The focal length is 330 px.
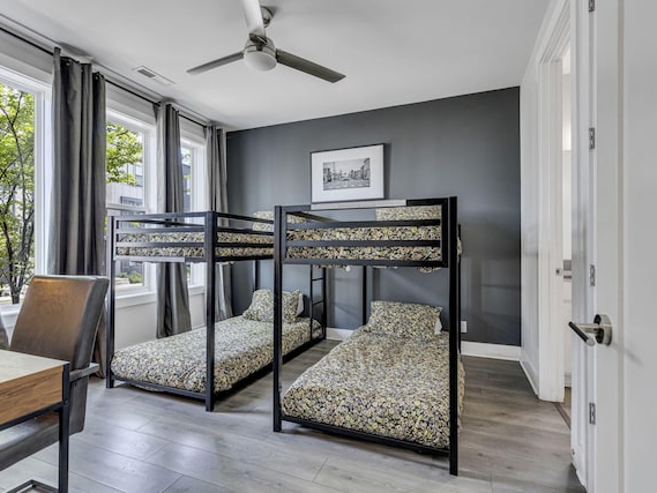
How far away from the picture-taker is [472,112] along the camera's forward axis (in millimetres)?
3326

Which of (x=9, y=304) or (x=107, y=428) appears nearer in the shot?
(x=107, y=428)

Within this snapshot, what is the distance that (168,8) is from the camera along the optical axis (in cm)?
214

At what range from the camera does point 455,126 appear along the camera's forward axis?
3.40 meters

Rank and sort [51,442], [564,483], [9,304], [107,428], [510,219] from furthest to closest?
1. [510,219]
2. [9,304]
3. [107,428]
4. [564,483]
5. [51,442]

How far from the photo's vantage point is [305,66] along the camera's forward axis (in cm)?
212

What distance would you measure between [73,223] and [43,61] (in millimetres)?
1236

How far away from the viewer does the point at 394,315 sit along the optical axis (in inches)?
130

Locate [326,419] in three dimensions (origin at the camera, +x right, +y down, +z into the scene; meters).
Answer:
(-0.01, 1.01, 1.93)

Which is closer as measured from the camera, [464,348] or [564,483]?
[564,483]

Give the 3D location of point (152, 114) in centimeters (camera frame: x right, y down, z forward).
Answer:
(-182, -137, 344)

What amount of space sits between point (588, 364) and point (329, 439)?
4.51 ft

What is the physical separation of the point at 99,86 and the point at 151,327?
2.32 metres

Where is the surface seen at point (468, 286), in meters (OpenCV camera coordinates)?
(1.42, 0.41, 3.34)

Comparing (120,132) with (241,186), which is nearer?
(120,132)

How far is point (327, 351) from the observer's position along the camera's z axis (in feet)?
11.3

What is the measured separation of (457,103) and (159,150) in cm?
311

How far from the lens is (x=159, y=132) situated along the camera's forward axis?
344 cm

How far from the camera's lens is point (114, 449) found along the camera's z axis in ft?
5.93

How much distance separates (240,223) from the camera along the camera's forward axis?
4440mm

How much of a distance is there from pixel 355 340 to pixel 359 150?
2.08 metres

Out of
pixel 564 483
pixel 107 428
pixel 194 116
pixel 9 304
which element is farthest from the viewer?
pixel 194 116

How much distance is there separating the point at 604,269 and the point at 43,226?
11.4ft
